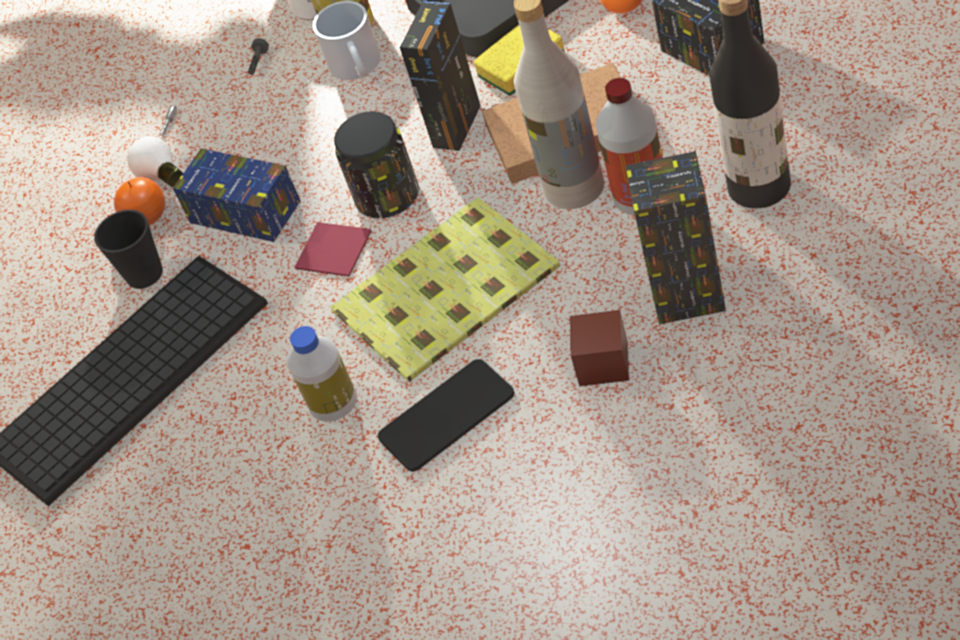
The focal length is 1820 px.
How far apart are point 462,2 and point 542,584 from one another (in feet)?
3.077

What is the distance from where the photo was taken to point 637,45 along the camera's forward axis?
93.25 inches

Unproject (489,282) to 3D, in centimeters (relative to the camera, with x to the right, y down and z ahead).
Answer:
(1.1, -4.4, 215.2)

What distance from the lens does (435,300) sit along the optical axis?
7.062ft

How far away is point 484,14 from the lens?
2.467 m

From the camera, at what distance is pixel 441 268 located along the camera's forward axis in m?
2.183

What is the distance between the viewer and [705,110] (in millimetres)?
2268

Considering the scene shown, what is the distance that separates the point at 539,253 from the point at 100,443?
561mm

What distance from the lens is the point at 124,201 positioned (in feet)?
7.577

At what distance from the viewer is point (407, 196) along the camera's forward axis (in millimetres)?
2252

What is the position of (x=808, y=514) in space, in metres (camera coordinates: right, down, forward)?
(0.338, 0.200, 1.871)

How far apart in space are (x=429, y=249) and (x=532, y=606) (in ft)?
1.704

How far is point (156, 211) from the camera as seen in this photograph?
232.2 cm

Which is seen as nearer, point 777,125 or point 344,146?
point 777,125

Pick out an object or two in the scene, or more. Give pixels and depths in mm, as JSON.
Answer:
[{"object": "tile", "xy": [333, 249], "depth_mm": 2248}, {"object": "bottle", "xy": [320, 375], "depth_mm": 2021}]

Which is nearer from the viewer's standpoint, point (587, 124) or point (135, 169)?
point (587, 124)

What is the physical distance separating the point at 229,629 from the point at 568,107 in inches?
27.51

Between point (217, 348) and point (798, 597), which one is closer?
point (798, 597)
